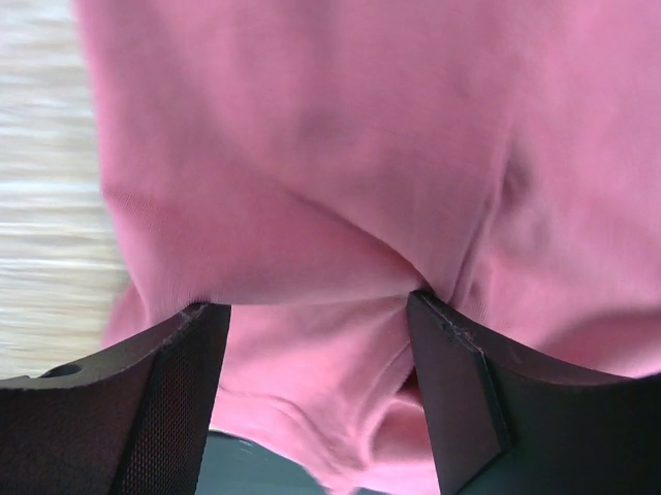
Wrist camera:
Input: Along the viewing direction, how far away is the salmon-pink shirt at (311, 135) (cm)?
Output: ~13.0 cm
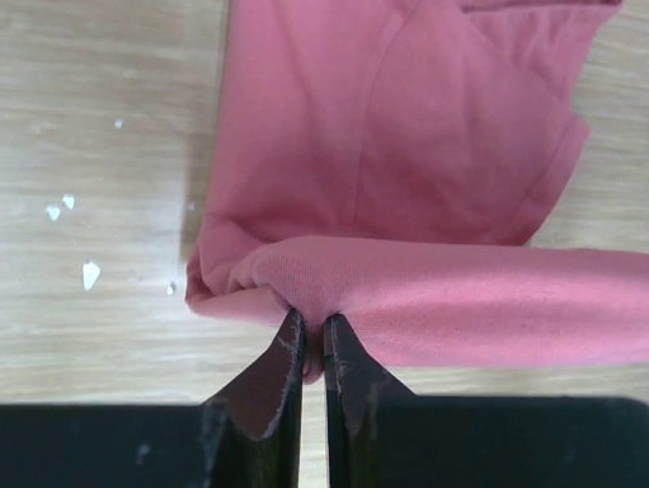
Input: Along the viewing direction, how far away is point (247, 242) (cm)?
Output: ~29.8 cm
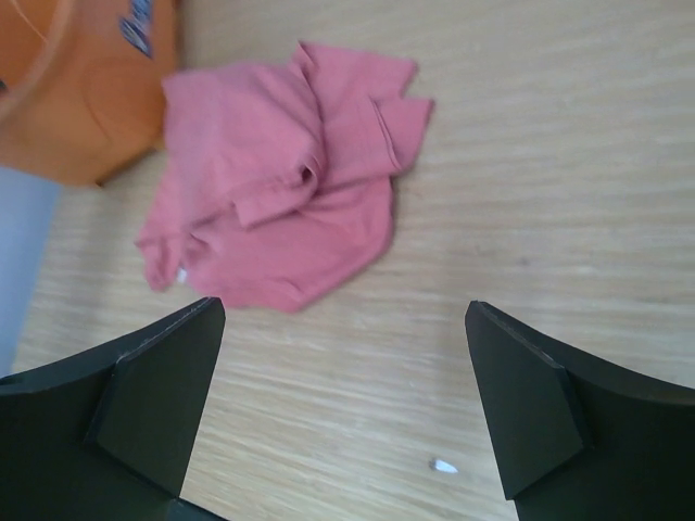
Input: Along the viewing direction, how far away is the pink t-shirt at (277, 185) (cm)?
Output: ~37.5 cm
